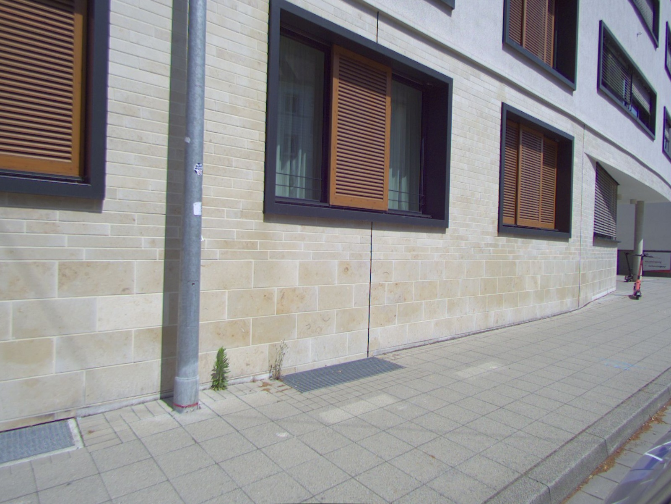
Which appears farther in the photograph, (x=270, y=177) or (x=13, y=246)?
(x=270, y=177)

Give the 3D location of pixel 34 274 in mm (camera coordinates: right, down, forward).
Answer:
(-2165, 151, 2928)

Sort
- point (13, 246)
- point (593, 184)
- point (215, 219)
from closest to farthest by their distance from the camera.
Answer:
point (13, 246)
point (215, 219)
point (593, 184)

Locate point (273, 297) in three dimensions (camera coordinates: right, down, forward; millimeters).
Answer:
(-624, 441, 4177)

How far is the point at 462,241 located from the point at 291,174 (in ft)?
9.18

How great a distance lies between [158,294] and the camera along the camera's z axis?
11.4ft

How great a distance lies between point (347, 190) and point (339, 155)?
1.34 ft

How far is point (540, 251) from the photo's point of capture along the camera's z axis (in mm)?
7954

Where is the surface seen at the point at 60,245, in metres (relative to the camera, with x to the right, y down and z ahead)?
(-2.05, -0.05, 3.04)

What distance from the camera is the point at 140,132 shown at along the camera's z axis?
3.35 meters

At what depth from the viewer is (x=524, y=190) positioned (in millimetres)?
7834

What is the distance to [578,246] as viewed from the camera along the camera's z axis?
30.2ft

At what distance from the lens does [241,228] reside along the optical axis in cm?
396

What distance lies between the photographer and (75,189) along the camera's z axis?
3.01 meters

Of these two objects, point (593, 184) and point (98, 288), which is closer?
point (98, 288)

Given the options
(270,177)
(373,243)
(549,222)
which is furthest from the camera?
(549,222)

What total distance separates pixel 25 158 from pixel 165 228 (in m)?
1.10

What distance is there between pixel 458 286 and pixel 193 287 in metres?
4.02

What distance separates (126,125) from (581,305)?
31.4 ft

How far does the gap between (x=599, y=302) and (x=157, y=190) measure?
1033 cm

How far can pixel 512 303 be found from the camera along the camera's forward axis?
727 cm

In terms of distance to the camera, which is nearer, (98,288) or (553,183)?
(98,288)

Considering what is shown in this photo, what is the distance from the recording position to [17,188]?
280cm
